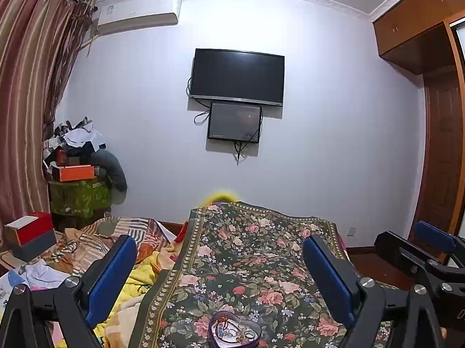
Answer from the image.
Prompt: To centre the air conditioner by trimming the frame, which side should I trim, left or right?
Response: right

Prompt: Should a planner that only sees the right half of the picture be able to grasp the air conditioner?
Response: no

